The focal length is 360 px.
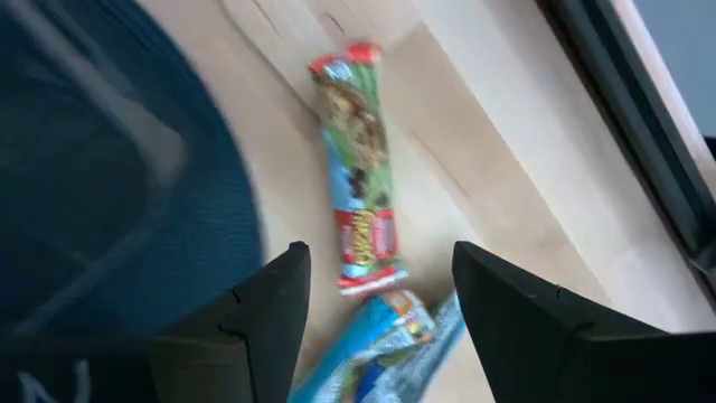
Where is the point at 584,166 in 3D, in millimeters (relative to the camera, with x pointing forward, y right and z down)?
(213, 134, -19)

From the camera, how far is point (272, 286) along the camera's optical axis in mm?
75

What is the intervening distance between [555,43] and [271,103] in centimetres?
15.6

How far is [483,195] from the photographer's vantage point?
215 millimetres

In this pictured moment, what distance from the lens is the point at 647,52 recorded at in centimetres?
18.7

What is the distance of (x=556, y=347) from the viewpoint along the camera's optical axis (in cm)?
6.3

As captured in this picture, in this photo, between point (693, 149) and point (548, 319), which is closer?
point (548, 319)

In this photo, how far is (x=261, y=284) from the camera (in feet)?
0.25

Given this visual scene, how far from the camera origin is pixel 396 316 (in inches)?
8.33

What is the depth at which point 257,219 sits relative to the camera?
8.31 inches

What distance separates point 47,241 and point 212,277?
93 millimetres

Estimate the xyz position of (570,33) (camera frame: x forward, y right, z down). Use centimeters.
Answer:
(18.9, 11.2, -8.7)

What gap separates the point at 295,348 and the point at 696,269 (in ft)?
0.89

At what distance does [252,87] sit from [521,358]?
175 mm

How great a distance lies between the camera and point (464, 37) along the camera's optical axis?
0.19 meters

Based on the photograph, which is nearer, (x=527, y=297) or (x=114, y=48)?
(x=527, y=297)

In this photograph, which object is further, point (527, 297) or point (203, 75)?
point (203, 75)

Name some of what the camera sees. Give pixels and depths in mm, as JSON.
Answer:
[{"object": "blue bar", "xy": [380, 343], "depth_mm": 211}, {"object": "red-ended bar", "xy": [360, 211], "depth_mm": 196}, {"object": "dark tray", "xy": [123, 178], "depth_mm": 200}]
